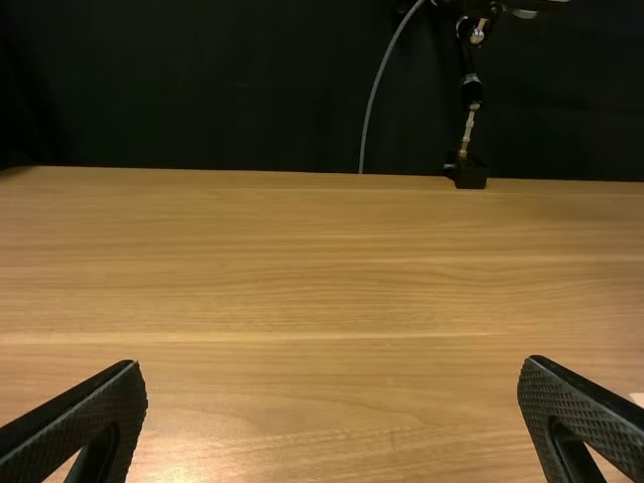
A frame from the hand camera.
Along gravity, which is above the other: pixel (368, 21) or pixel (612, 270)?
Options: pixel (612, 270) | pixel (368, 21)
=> pixel (368, 21)
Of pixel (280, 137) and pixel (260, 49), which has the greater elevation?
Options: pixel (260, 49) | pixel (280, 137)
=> pixel (260, 49)
